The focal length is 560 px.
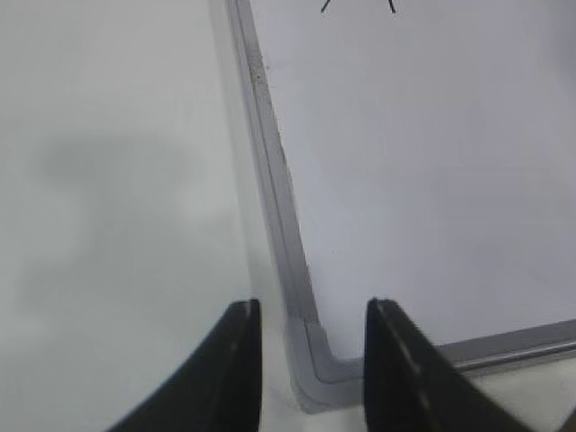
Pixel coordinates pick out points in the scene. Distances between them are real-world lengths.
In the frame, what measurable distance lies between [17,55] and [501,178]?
1.233 feet

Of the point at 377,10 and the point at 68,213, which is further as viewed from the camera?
the point at 377,10

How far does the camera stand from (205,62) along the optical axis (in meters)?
0.44

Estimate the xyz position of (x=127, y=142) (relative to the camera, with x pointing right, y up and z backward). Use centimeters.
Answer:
(-11.4, 5.3, -40.2)

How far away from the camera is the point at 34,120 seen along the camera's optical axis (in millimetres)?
411

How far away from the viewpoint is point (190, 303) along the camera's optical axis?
13.50 inches

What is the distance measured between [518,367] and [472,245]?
0.08 metres

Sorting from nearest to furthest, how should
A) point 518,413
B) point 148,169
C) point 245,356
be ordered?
1. point 245,356
2. point 518,413
3. point 148,169

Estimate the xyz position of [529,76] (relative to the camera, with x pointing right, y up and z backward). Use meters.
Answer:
(0.189, 0.110, -0.434)

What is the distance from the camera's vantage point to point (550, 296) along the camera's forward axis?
1.127 feet

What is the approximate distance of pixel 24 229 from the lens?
1.207 feet

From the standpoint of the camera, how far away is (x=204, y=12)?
469 millimetres

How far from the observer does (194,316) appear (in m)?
0.34

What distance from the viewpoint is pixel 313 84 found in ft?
1.41

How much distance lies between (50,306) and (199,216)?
102 millimetres

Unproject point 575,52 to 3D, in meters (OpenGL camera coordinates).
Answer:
(0.232, 0.133, -0.447)

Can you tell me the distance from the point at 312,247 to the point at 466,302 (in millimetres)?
100

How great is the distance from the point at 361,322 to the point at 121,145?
20.7 centimetres

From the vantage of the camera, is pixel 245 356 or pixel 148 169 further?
pixel 148 169

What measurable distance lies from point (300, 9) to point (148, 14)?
0.13 meters

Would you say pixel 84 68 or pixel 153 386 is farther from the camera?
pixel 84 68

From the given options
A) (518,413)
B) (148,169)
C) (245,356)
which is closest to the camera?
(245,356)

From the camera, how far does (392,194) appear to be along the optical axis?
1.245 feet
